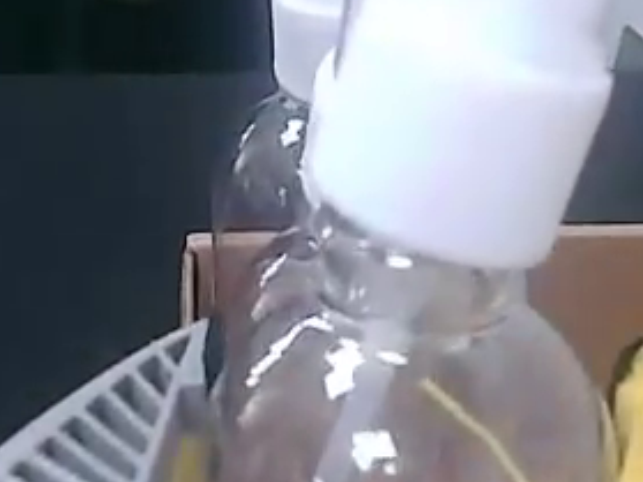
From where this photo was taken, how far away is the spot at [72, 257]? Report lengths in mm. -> 334
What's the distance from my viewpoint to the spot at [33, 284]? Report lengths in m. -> 0.32
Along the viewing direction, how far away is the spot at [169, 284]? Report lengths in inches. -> 13
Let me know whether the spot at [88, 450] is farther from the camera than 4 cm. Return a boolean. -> True
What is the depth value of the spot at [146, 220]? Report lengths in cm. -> 35
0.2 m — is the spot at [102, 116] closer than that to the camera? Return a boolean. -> False
